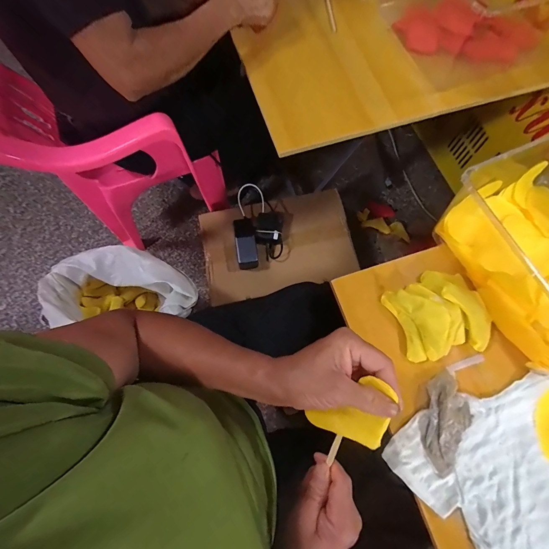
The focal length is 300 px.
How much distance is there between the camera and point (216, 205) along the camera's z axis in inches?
39.50

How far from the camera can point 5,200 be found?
1.166 metres

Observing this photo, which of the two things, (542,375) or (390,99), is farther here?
(390,99)

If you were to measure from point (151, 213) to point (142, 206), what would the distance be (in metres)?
0.071

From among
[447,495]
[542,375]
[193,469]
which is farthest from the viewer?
[542,375]

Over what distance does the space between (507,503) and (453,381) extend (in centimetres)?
15.7

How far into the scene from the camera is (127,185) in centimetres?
77.1

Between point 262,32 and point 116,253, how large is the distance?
1.776ft

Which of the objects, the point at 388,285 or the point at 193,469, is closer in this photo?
the point at 193,469

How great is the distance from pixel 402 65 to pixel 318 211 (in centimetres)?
43.6

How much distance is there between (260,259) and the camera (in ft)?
2.738

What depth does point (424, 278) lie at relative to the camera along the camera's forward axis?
48.3 centimetres

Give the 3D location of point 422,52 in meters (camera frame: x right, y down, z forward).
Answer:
(0.291, -0.436, 0.594)

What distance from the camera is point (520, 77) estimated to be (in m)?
0.588

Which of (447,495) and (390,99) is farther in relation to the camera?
(390,99)

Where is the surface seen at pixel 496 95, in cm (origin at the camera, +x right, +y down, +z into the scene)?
(42.5, -34.2, 57.9)

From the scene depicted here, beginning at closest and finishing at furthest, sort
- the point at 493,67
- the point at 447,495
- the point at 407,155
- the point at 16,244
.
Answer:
the point at 447,495 < the point at 493,67 < the point at 16,244 < the point at 407,155

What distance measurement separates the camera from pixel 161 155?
0.685 m

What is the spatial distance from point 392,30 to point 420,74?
119 mm

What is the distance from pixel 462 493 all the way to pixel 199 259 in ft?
2.909

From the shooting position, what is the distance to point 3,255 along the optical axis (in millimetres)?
1073

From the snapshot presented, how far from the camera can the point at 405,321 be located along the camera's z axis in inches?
17.86

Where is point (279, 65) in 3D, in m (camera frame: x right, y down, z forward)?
(0.009, -0.391, 0.566)
